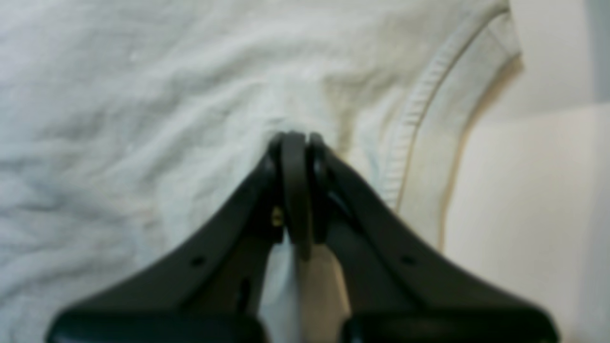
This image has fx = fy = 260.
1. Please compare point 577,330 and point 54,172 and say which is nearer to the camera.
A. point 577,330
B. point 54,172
A
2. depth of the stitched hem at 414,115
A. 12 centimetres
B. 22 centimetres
A
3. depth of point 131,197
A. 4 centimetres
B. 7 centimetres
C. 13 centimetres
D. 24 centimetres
C
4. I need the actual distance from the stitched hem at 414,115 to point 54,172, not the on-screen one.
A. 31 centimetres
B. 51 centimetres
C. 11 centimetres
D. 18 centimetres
D
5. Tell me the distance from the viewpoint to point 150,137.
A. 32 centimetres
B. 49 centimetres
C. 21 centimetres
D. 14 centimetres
D
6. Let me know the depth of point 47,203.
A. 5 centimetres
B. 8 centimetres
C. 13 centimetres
C
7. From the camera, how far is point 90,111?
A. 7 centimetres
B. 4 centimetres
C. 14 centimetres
C
